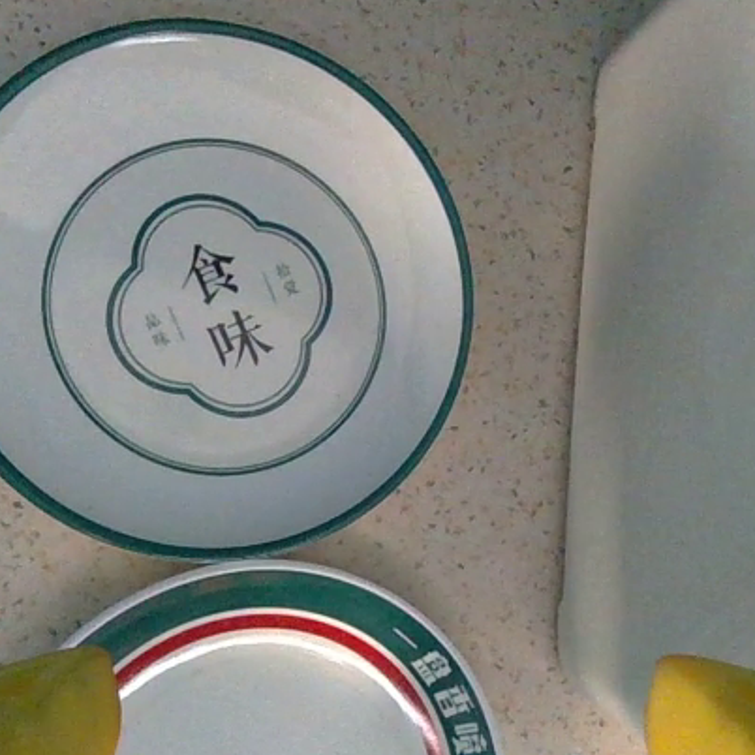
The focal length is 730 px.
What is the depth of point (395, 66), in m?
0.281
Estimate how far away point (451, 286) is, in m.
0.272
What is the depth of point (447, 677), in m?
0.264
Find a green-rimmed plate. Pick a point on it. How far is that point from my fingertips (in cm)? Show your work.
Where the fingertips would meet: at (379, 693), depth ≈ 9.3 cm
Green-rimmed plate: at (196, 265), depth ≈ 25.8 cm
Forward = object depth - fingertip depth = 25.8 - 9.3 = 16.5 cm
Right of the fingertips ≈ -6.3 cm
Down from the fingertips ≈ -9.1 cm
Total distance = √(forward² + right² + down²) = √(16.5² + (-6.3)² + (-9.1)²) = 19.9 cm
